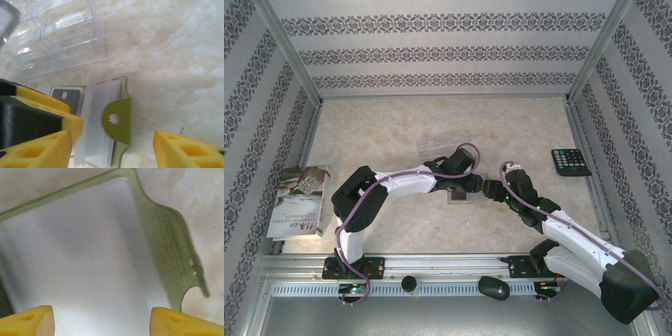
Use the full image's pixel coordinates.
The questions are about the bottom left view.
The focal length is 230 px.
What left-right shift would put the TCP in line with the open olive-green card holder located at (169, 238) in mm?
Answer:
right by 53
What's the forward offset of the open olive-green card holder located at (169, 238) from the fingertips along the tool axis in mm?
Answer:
91
